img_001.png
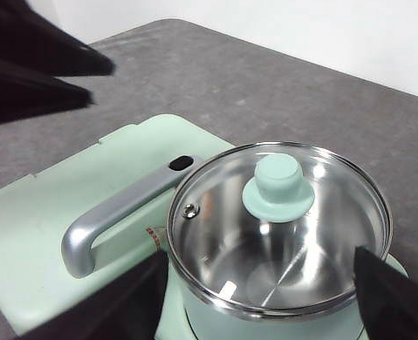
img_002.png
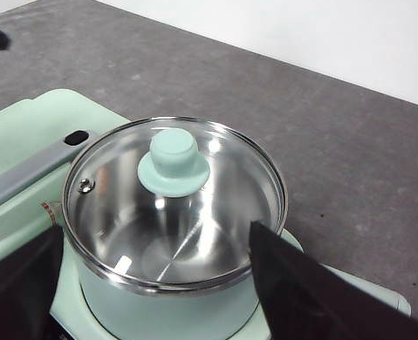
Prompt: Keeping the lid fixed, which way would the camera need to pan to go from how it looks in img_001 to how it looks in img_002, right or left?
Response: Right.

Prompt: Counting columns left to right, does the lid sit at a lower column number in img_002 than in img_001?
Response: Yes.

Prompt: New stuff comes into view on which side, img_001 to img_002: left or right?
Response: Right.

